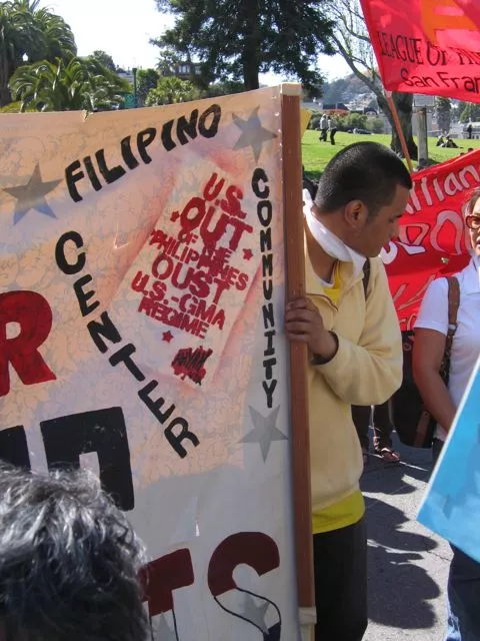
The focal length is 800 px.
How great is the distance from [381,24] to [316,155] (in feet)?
80.4

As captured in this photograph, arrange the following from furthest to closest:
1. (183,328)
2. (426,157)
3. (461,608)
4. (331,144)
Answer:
(331,144) → (426,157) → (461,608) → (183,328)

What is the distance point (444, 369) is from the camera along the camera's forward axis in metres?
2.47

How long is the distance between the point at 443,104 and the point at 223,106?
238ft

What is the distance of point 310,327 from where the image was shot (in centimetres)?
188

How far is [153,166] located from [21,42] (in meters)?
46.0

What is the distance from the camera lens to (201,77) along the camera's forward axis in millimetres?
35625

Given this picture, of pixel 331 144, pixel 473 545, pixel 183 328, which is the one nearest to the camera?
pixel 473 545

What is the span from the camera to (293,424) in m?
1.93

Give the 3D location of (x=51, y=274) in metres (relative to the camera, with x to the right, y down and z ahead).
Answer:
(-0.39, -0.09, 1.67)

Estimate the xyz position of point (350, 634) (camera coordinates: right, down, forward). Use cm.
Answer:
(29, 82, 211)

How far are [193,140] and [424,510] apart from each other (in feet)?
3.05

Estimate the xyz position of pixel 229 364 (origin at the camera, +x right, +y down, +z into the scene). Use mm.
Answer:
(-25, 102, 1875)

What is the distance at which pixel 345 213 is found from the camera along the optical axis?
2055 millimetres

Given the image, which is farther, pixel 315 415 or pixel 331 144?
pixel 331 144

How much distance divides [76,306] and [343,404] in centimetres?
77

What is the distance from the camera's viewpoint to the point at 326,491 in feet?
6.71

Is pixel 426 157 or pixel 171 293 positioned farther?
pixel 426 157

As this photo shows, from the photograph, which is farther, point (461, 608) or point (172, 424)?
point (461, 608)

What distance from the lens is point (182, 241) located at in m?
1.81

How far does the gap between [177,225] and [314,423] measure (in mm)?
626

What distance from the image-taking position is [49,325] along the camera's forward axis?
1.68 meters

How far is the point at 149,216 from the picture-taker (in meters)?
1.77
